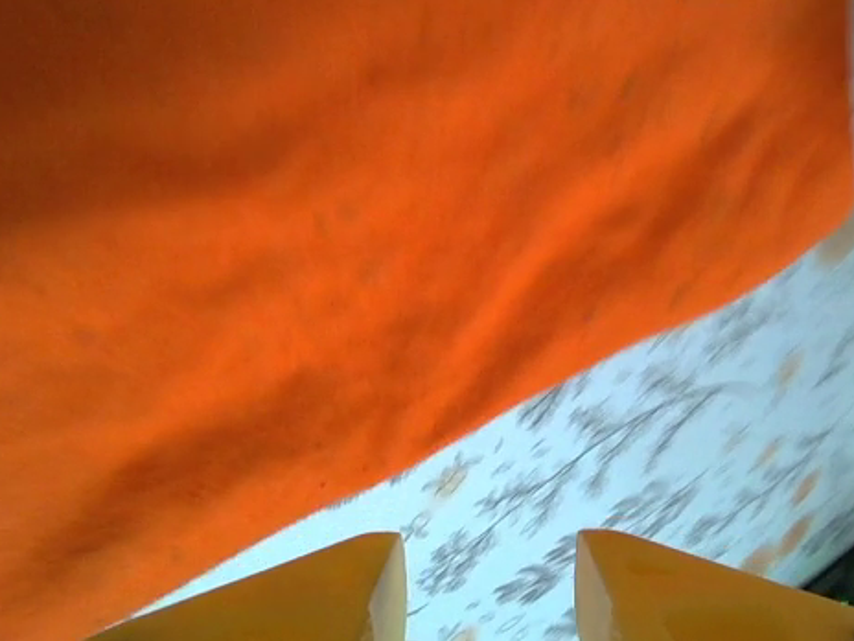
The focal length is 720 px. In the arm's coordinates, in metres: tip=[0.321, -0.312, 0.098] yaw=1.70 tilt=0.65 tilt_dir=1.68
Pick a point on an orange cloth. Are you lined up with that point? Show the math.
Orange cloth: at (291, 159)
Where the gripper would land if it went straight down: (269, 339)
Offset right in the picture ≈ 0.010 m
Offset up in the picture ≈ 0.036 m
Picture right, in the arm's axes = (cos(yaw), sin(yaw)) = (cos(1.70), sin(1.70)) = (-0.129, 0.992)
Picture up, in the arm's axes = (-sin(yaw), cos(yaw)) = (-0.992, -0.129)
Move = offset right * picture right + offset up * picture up = 0.010 * (-0.129, 0.992) + 0.036 * (-0.992, -0.129) = (-0.037, 0.005) m
Goal = tip + move = (0.321, -0.312) + (-0.037, 0.005) = (0.284, -0.307) m
Length of the move = sqrt((-0.037)^2 + 0.005^2) = 0.037 m
Lined up (within 0.02 m)? 0.037 >= 0.02, so no
